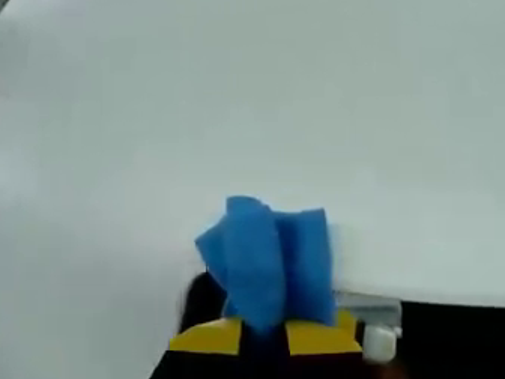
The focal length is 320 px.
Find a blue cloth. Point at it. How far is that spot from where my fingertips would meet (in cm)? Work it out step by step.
Where the fingertips would meet: at (273, 306), depth ≈ 12.8 cm
Blue cloth: at (268, 256), depth ≈ 10.8 cm
Forward = object depth - fingertip depth = 10.8 - 12.8 = -2.0 cm
Right of the fingertips ≈ -0.4 cm
Down from the fingertips ≈ -2.8 cm
Distance = √(forward² + right² + down²) = √((-2.0)² + (-0.4)² + (-2.8)²) = 3.5 cm
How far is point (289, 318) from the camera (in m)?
0.105
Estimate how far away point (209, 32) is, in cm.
20.7
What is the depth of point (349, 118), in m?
0.155
